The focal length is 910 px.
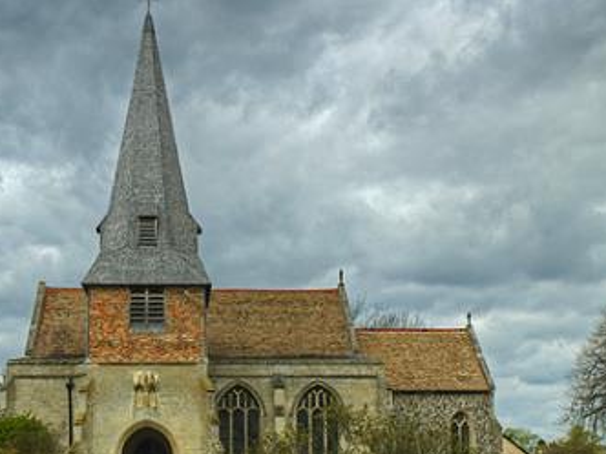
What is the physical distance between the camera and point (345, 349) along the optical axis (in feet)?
104

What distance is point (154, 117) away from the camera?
28.2 metres

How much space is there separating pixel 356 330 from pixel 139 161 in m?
11.7

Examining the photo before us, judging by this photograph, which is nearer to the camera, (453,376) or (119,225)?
(119,225)

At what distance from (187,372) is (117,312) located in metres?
2.75

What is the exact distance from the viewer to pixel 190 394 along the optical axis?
26828 mm

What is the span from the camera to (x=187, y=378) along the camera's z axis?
2685 centimetres

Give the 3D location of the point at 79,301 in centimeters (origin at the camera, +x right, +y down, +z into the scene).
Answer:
(-816, 273, 3282)

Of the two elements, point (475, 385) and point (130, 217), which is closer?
point (130, 217)

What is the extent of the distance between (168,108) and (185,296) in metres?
6.30

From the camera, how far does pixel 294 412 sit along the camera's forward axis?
30039mm

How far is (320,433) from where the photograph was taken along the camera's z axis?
29.8 m

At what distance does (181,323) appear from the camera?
1065 inches

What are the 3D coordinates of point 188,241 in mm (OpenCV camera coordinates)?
(-3625, 464, 28840)

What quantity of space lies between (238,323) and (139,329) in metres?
6.10

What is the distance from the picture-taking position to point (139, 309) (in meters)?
27.0

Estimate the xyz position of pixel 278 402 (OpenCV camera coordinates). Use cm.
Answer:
(-80, 570, 2951)

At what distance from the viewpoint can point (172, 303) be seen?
88.9ft

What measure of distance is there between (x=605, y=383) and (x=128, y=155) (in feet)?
53.4

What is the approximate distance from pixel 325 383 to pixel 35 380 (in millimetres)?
9747
